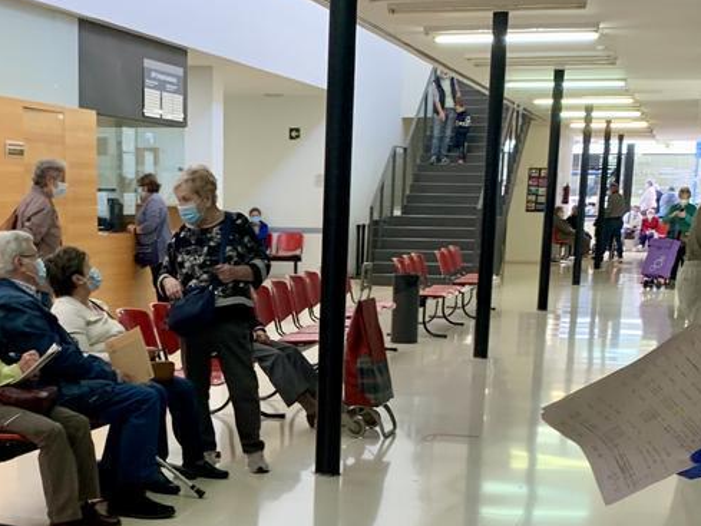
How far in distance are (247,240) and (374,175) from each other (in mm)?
13811

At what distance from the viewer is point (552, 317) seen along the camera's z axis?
12709 mm

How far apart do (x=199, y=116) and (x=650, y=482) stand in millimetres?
13365

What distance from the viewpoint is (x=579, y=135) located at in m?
29.4

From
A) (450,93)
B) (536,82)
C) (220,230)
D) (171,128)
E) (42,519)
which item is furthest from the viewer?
(450,93)

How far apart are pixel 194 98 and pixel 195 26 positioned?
5.20ft

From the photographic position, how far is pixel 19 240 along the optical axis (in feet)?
14.5

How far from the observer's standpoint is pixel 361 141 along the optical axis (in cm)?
1806

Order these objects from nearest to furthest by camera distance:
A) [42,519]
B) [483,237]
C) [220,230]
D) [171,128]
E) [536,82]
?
[42,519], [220,230], [483,237], [171,128], [536,82]

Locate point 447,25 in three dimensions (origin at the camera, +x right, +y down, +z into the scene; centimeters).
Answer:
(95, -236, 1040)

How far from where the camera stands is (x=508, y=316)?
12740mm

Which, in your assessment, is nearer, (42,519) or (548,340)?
(42,519)

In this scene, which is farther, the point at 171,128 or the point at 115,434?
the point at 171,128

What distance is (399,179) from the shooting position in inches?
740

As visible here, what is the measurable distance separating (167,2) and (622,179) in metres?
26.5

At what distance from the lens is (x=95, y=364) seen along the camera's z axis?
4696 mm

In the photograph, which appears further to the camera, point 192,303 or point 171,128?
point 171,128

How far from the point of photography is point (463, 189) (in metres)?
18.8

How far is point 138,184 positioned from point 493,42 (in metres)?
4.78

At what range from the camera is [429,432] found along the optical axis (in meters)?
6.49

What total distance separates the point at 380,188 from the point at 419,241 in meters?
1.30

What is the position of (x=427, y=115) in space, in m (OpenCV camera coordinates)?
(1.46, -2.85, 20.12)

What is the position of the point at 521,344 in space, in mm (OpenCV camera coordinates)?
(1703, 837, 10349)
